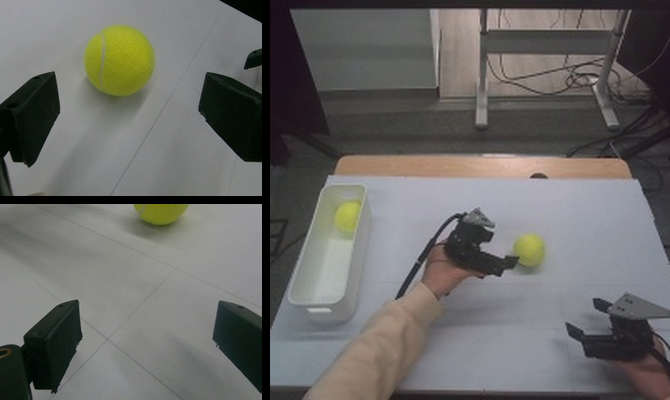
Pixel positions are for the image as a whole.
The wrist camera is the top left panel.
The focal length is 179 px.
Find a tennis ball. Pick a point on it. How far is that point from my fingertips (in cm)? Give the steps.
Where the fingertips would meet: pixel (125, 90), depth ~ 10.8 cm
Tennis ball: pixel (120, 60), depth ~ 14.3 cm
Ahead = object depth - fingertip depth = 14.3 - 10.8 = 3.5 cm
Right of the fingertips ~ -0.3 cm
Down from the fingertips ~ -2.5 cm
Straight-line distance = sqrt(ahead**2 + right**2 + down**2) = sqrt(3.5**2 + (-0.3)**2 + (-2.5)**2) = 4.3 cm
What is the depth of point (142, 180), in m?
0.156
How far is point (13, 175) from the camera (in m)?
0.136
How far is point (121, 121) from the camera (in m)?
0.179
